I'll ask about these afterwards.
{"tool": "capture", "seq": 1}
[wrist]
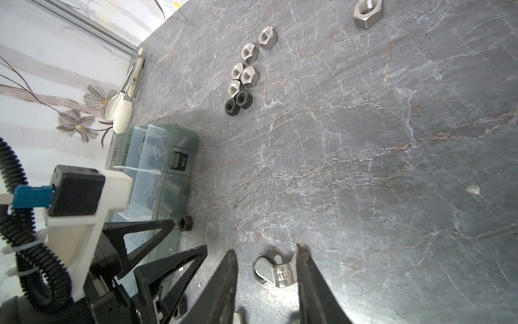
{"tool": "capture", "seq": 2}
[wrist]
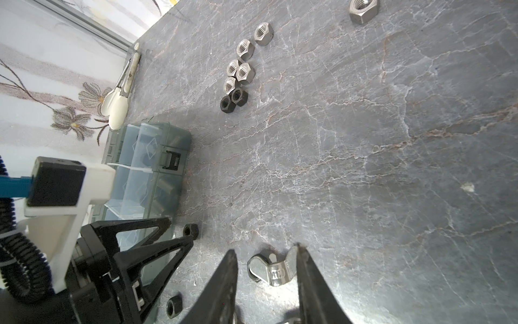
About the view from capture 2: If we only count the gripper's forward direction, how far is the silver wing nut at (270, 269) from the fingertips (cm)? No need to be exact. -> 5 centimetres
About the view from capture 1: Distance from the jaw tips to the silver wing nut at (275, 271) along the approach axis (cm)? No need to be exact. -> 5 centimetres
